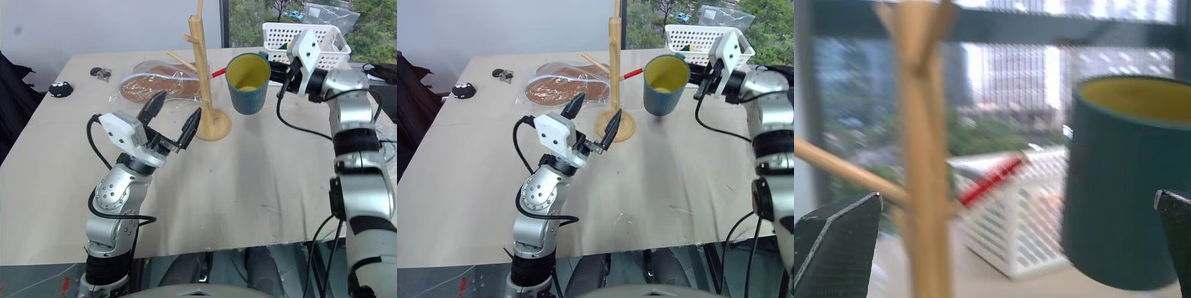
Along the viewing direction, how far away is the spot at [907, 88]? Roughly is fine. 19 cm
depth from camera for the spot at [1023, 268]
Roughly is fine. 53 cm
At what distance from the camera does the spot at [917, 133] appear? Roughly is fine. 19 cm
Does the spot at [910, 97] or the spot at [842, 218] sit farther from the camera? the spot at [910, 97]
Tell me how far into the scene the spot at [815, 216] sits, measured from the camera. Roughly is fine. 8 cm
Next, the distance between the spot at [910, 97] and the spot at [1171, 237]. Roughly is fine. 14 cm
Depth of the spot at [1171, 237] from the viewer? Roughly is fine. 9 cm
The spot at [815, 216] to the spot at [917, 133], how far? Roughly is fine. 12 cm
